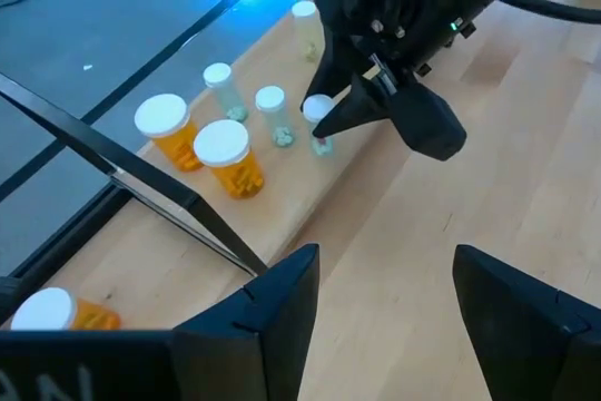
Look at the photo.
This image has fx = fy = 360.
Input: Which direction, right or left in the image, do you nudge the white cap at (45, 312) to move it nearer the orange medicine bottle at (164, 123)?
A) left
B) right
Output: B
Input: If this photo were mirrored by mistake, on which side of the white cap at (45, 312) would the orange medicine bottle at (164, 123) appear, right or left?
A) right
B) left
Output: B
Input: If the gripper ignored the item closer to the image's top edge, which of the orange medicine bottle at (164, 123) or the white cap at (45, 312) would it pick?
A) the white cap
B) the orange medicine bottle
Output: A
